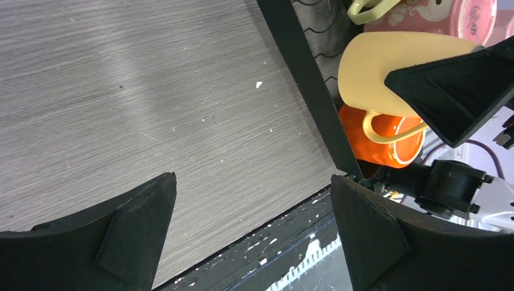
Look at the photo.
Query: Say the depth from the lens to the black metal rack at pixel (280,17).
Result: 26 centimeters
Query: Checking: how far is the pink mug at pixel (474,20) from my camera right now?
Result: 29 centimeters
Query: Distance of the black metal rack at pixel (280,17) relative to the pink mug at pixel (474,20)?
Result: 22 centimeters
